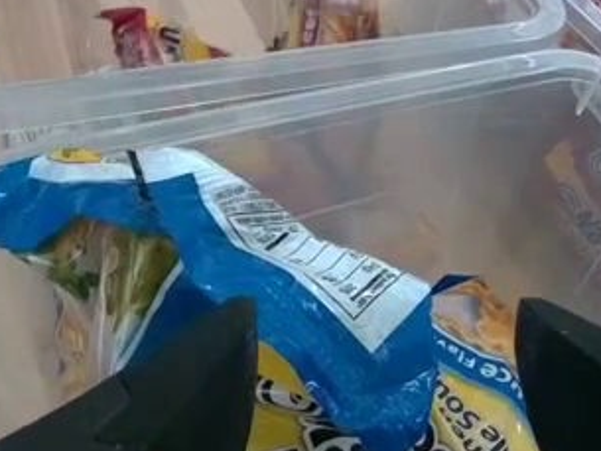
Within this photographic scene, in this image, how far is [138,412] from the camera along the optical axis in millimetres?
67

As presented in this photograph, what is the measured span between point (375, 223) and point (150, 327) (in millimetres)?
159

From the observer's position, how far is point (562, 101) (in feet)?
0.818

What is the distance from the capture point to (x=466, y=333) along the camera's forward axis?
25.0 cm

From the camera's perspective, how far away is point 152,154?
139mm

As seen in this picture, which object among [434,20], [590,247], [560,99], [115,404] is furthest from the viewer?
[434,20]

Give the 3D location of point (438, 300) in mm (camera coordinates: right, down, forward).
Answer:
(58, 32, 268)

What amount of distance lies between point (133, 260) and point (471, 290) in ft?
0.596

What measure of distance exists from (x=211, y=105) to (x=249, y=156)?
0.020 metres

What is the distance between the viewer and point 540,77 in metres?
0.236

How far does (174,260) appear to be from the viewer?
0.131m

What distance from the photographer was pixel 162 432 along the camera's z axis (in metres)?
0.063

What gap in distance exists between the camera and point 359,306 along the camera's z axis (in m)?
0.126

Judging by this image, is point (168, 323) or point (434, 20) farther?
point (434, 20)

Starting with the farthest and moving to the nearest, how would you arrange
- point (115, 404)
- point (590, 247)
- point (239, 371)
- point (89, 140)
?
1. point (590, 247)
2. point (89, 140)
3. point (239, 371)
4. point (115, 404)

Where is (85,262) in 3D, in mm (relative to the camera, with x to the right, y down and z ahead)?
(-45, 8, 136)

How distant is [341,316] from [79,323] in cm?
5.9

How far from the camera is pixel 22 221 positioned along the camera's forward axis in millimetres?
139

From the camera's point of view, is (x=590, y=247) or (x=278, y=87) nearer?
(x=278, y=87)

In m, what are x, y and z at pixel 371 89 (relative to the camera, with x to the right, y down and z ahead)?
(0.024, -0.045, 0.210)

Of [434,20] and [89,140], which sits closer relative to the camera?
[89,140]

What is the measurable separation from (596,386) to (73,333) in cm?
11.1

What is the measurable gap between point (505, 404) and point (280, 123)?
12.7 centimetres
